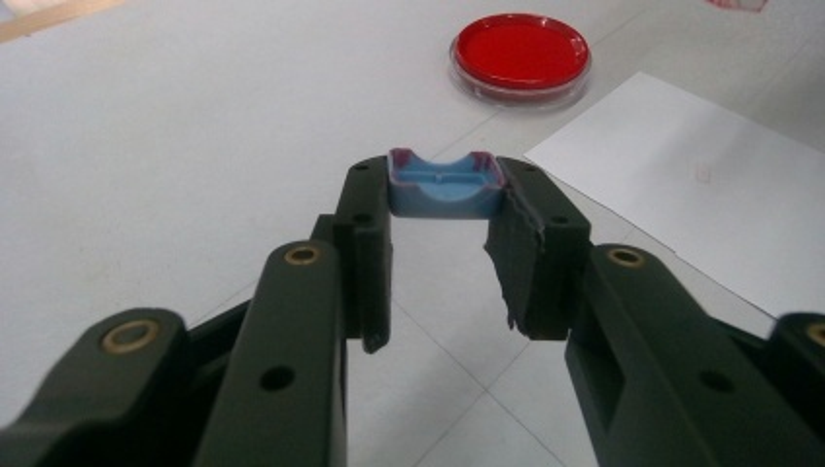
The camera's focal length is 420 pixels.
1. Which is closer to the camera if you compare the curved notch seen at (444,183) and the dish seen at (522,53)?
The curved notch
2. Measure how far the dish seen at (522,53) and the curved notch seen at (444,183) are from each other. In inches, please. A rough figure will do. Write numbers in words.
Eight inches
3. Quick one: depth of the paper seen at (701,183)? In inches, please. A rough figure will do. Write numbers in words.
Eight inches
